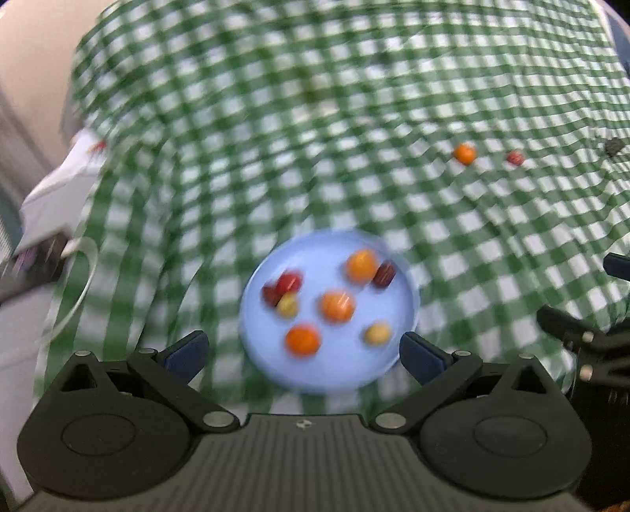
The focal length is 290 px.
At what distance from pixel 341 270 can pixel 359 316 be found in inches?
2.55

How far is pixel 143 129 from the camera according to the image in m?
0.455

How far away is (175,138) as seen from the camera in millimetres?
514

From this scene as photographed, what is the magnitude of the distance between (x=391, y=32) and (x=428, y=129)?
9.25 inches

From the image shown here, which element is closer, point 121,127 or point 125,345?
point 125,345

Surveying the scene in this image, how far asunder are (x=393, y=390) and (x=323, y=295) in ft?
0.428

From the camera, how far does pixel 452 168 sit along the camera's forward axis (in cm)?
43.4

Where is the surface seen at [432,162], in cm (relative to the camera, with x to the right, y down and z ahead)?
(21.6, -17.1, 45.1)

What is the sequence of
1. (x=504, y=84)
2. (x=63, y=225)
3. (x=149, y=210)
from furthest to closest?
(x=504, y=84), (x=149, y=210), (x=63, y=225)

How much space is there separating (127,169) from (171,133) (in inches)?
6.82

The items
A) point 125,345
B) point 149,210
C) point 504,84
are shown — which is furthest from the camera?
point 504,84

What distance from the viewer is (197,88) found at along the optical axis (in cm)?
47.0

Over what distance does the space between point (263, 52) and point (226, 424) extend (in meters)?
0.602

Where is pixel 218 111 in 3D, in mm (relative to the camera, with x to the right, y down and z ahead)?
(-174, -294, 501)

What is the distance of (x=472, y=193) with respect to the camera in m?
0.399

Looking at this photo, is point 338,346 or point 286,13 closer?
point 338,346

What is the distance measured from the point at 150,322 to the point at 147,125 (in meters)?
0.395

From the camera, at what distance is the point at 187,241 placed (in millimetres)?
433

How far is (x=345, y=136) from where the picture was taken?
0.517 metres

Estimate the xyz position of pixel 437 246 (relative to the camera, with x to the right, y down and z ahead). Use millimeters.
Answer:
(173, -20, 364)

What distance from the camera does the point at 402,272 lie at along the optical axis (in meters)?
0.329

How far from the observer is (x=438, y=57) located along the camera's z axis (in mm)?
472

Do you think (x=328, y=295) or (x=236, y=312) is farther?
(x=236, y=312)
